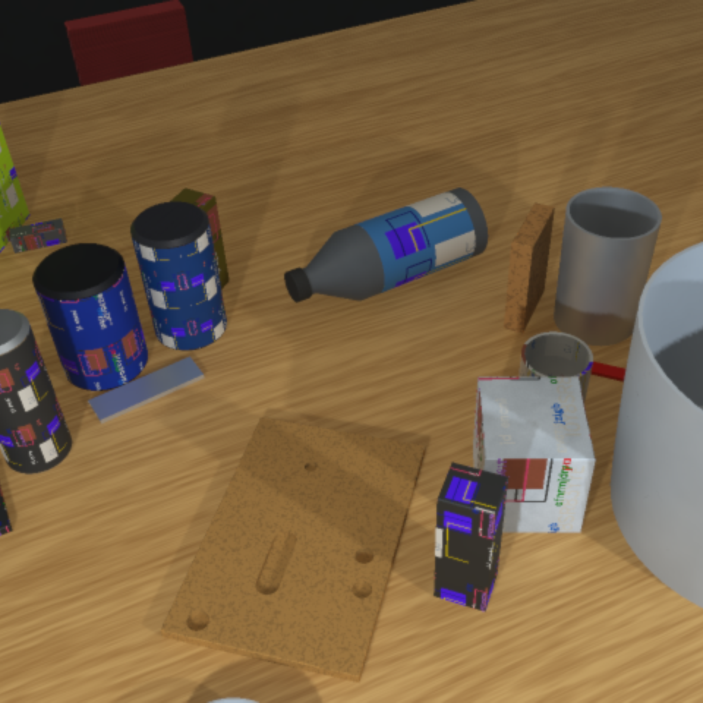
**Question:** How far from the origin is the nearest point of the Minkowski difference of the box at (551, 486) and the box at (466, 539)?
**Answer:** 1.2 inches.

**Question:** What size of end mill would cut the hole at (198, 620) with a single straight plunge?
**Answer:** 0.6 inches.

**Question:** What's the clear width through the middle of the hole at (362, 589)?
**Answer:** 0.5 inches.

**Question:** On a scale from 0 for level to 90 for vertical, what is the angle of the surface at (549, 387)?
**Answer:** 0 degrees.

